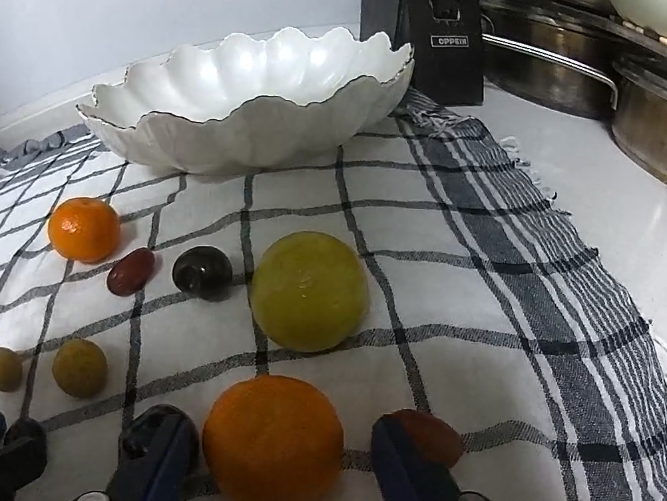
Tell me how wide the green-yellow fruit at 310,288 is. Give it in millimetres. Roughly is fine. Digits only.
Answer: 45
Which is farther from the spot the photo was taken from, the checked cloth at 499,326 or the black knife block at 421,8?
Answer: black knife block
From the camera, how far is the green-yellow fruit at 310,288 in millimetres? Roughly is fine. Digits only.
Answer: 150
